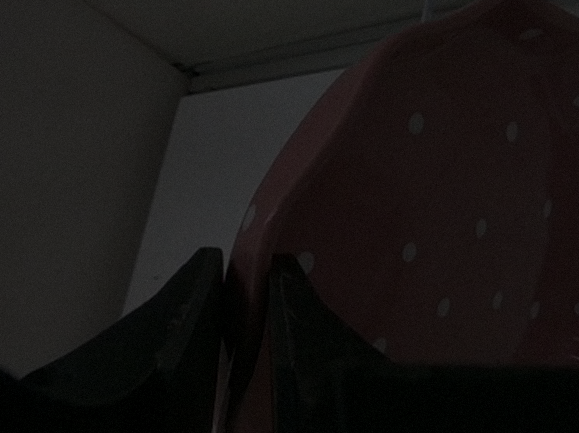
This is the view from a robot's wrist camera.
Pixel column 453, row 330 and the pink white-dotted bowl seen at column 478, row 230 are 1.4 inches apart.
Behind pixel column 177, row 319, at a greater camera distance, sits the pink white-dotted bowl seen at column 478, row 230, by 4.3 inches.
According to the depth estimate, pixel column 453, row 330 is 8.2 inches from the camera.
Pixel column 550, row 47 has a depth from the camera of 8.0 inches.
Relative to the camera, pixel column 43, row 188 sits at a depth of 26.2 inches.
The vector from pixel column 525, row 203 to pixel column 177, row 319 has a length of 6.3 inches.
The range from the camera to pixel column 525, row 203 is 8.7 inches.
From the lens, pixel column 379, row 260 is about 7.0 inches away.
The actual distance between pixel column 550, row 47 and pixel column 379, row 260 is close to 3.7 inches.
